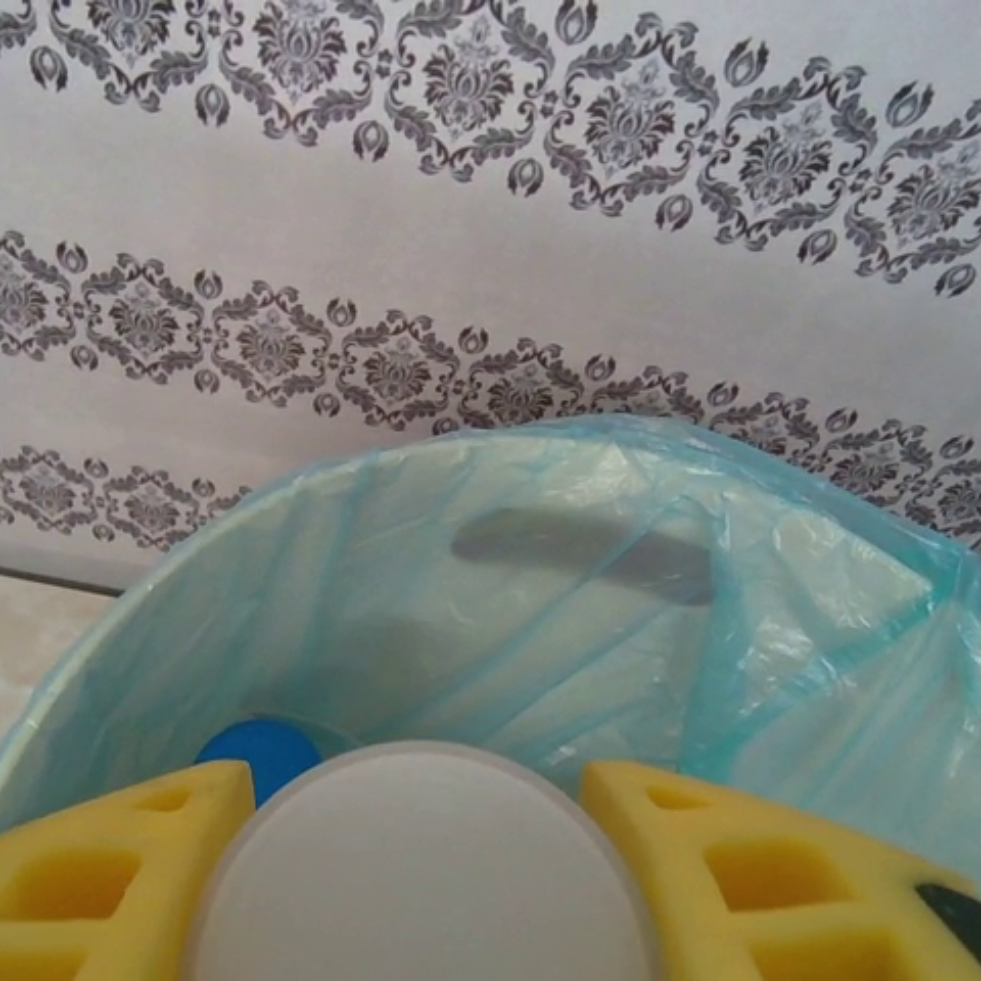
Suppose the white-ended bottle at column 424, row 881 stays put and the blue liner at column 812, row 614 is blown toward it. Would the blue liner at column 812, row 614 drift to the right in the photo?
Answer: no
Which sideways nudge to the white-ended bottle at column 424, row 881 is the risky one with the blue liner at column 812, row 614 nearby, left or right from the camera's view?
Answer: right
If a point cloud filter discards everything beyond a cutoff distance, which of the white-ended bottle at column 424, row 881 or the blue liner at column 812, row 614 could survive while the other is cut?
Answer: the white-ended bottle
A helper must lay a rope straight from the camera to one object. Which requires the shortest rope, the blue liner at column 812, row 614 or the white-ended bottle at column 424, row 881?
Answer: the white-ended bottle
